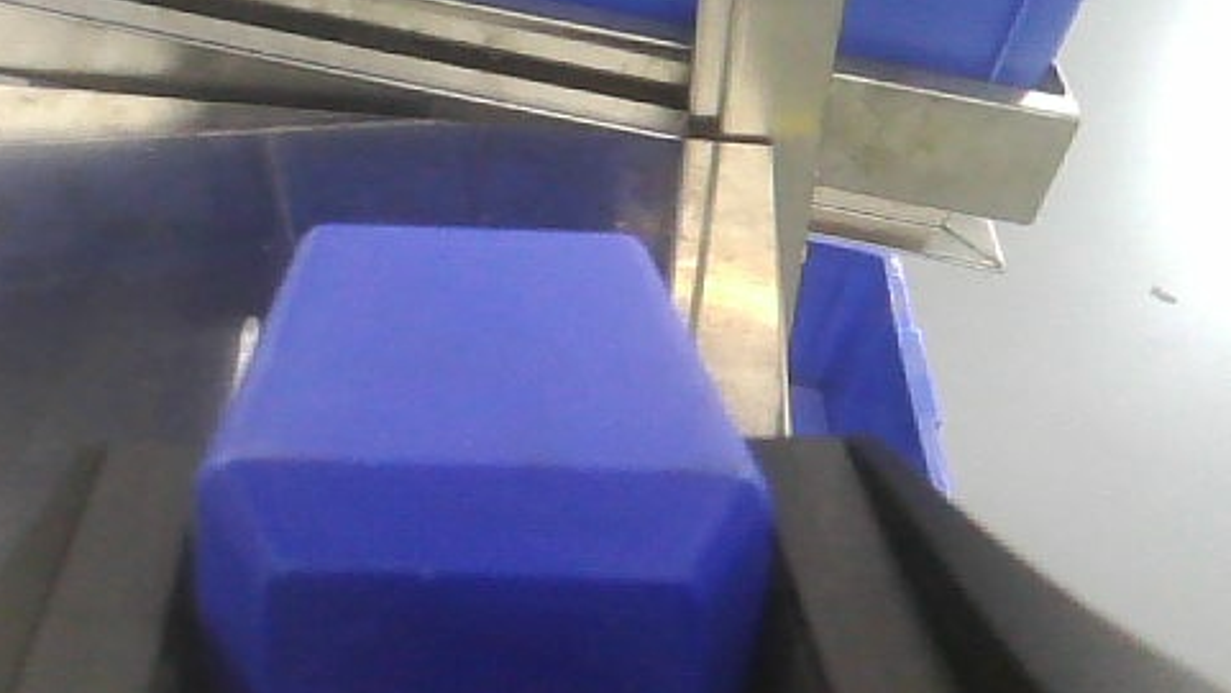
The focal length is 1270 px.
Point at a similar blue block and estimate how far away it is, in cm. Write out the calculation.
Position in the image: (484, 512)
Opposite edges: (200, 533), (769, 533)
Apparent size = 769 - 200 = 569 px
Physical size ~ 4.0 cm
Depth = focal length * physical size / apparent size = 1270 * 4.0 / 569 = 8.9 cm
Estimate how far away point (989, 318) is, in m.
1.538
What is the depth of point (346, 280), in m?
0.117
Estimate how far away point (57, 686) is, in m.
0.081
